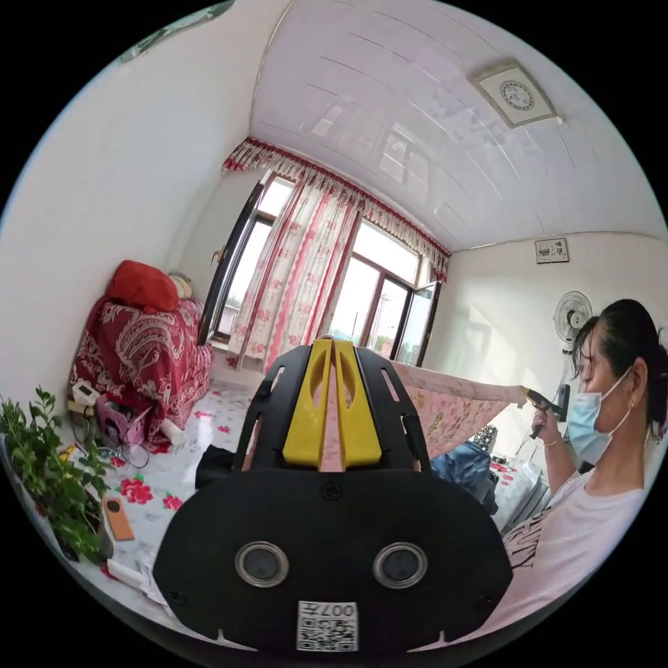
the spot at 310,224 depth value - 6.7 feet
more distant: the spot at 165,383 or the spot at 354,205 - The spot at 354,205
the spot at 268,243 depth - 6.2 feet
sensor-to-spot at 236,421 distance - 4.3 feet
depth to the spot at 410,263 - 10.1 feet
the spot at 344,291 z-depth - 8.7 feet
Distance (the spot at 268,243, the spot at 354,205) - 4.2 feet
